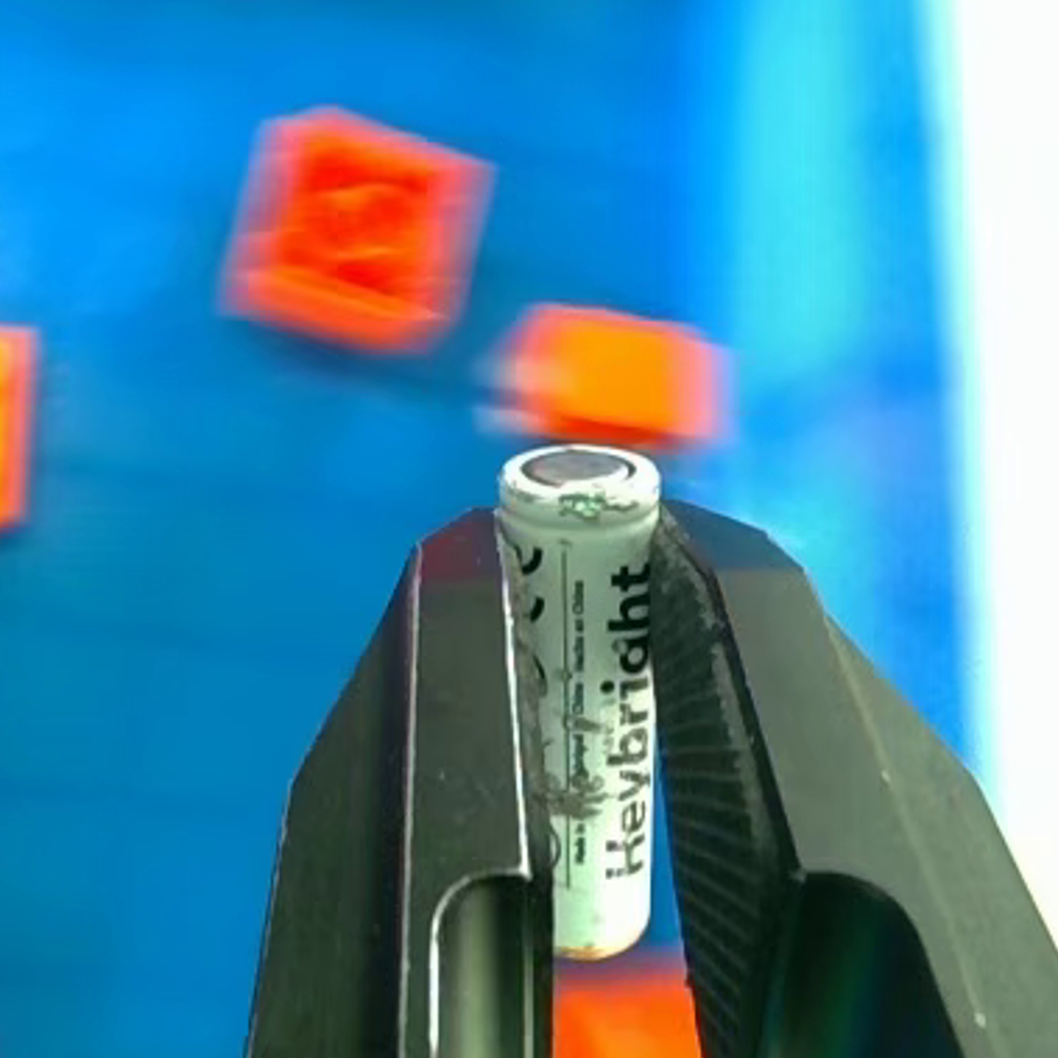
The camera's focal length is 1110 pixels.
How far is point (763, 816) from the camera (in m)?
0.062
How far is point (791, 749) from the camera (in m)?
0.063
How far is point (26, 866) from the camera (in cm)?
16.4
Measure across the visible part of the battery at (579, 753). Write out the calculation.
True size ~ 5.2 cm
Edge pixels: (579, 445), (579, 958)
Apparent size = 958 - 445 = 513 px
